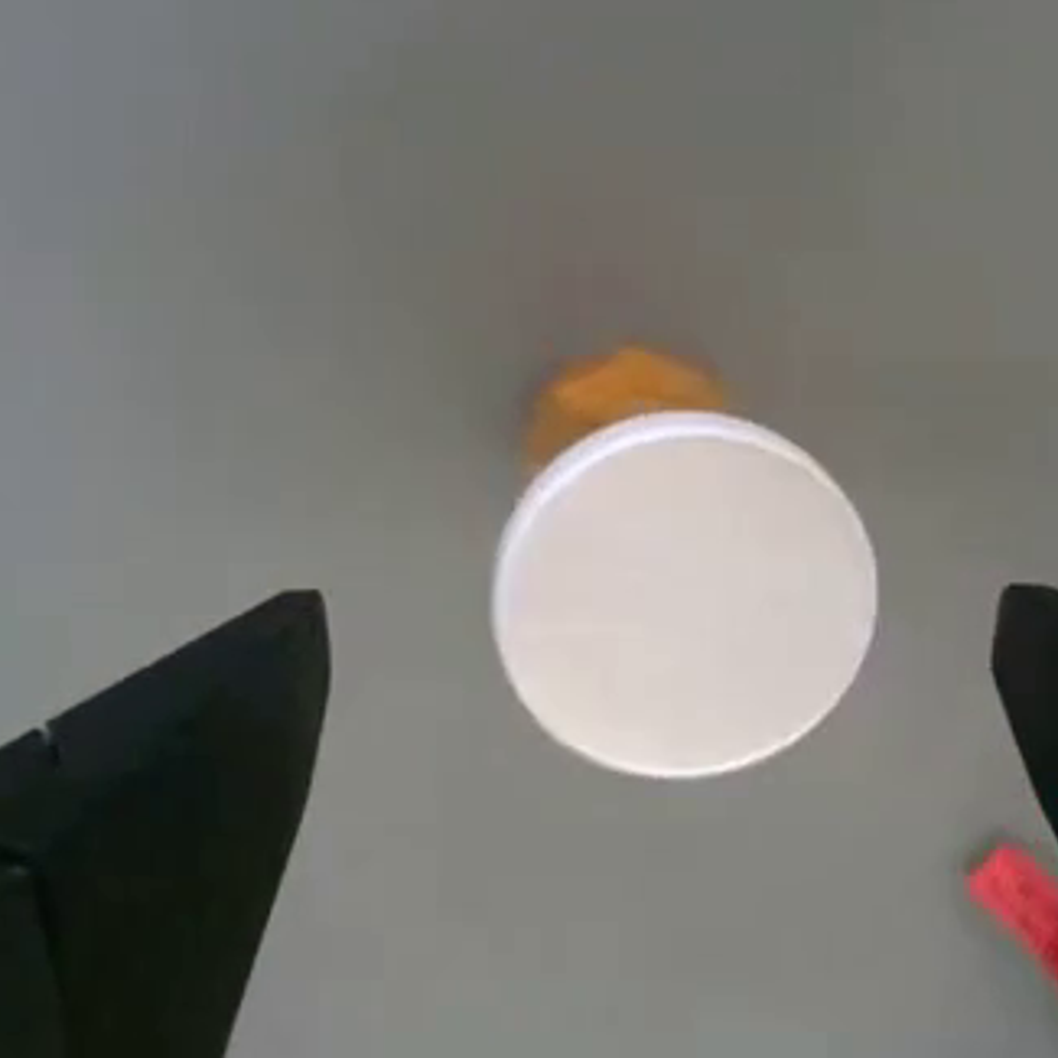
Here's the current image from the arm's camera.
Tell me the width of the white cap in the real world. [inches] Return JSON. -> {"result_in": 1.8}
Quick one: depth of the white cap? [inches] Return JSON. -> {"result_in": 5.0}
